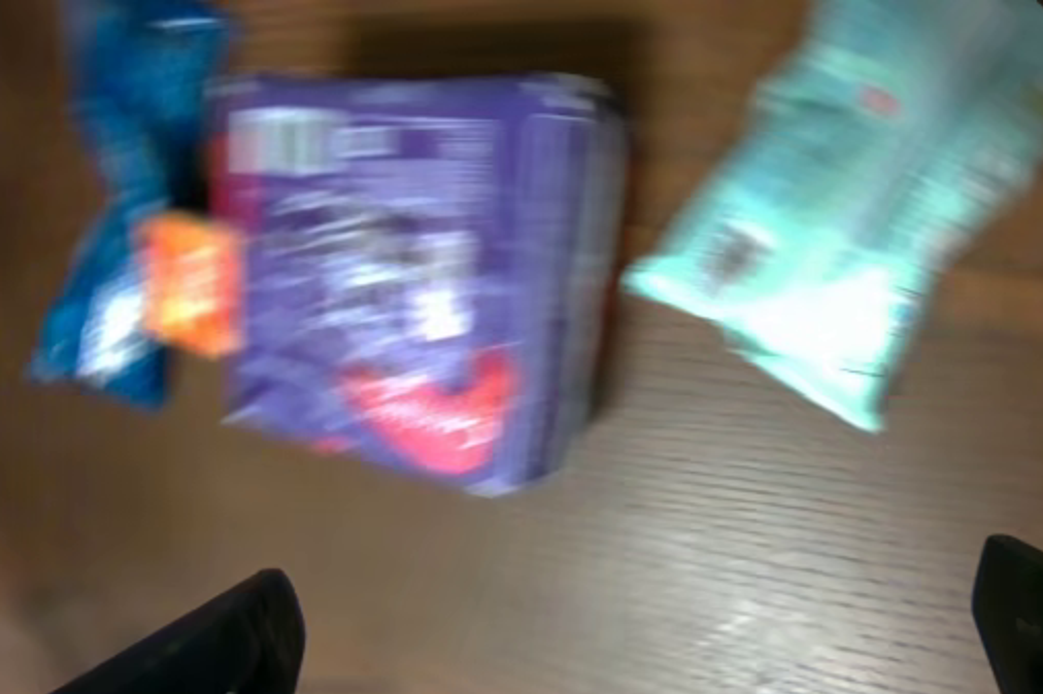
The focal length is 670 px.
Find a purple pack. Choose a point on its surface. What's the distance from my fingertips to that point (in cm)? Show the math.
Where the fingertips would meet: pixel (617, 613), depth: about 9.5 cm
Purple pack: pixel (421, 194), depth: about 20.0 cm
Ahead = object depth - fingertip depth = 20.0 - 9.5 = 10.5 cm
Right of the fingertips: about -5.9 cm
Down from the fingertips: about -8.7 cm
Total distance = sqrt(ahead^2 + right^2 + down^2) = sqrt(10.5^2 + (-5.9)^2 + (-8.7)^2) = 14.9 cm
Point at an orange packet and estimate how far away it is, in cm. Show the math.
Position in the image: (192, 246)
Edges: (190, 217), (190, 351)
Apparent size = 351 - 217 = 134 px
Actual size: about 5.6 cm
Distance from the camera = focal length * actual size / apparent size = 670 * 5.6 / 134 = 28.0 cm
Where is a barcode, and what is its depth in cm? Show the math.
Position in the image: (283, 136)
Edges: (284, 173), (287, 107)
Apparent size = sqrt((287 - 284)^2 + (173 - 107)^2) = 66 px
Actual size: about 2.2 cm
Distance from the camera = focal length * actual size / apparent size = 670 * 2.2 / 66 = 22.3 cm
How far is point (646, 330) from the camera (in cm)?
24.3
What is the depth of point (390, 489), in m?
0.30
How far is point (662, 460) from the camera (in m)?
0.25
